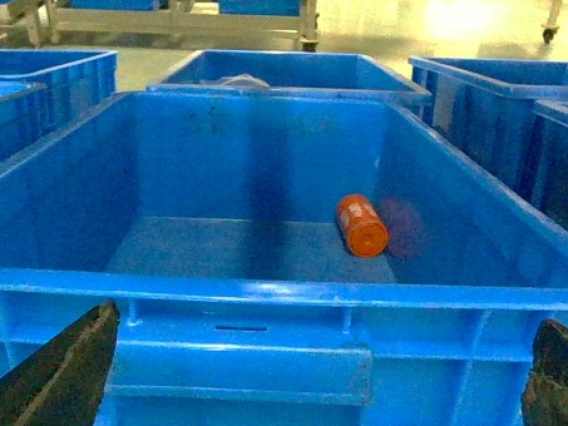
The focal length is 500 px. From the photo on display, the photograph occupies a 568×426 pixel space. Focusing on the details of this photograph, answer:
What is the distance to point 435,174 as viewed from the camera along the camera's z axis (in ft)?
1.389

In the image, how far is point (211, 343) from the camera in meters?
0.189

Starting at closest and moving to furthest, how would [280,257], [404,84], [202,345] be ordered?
[202,345], [280,257], [404,84]

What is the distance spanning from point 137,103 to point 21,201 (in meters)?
0.277

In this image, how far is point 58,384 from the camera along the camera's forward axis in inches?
3.03

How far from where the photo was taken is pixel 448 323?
0.658 feet

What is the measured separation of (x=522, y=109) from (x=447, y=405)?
1.726 ft

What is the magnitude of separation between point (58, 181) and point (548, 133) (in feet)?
1.775

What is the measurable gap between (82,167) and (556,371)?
1.325ft

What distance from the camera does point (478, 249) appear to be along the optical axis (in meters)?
0.335

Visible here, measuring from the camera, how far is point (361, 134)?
0.595 metres

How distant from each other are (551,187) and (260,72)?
591 mm

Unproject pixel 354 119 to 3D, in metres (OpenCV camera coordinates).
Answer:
(0.081, -0.109, 0.588)

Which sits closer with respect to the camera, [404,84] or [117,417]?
[117,417]

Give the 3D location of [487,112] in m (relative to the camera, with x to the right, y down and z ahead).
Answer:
(0.281, -0.141, 0.709)

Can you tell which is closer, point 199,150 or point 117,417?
point 117,417

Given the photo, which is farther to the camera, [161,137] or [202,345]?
[161,137]

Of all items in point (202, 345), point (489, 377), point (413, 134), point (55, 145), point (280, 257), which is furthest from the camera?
point (280, 257)

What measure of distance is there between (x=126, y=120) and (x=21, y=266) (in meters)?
0.265

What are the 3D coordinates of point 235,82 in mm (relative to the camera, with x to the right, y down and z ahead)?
(-82, -219, 836)

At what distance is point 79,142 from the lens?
416 mm

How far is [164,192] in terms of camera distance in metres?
0.607

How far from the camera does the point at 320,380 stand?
19.5cm
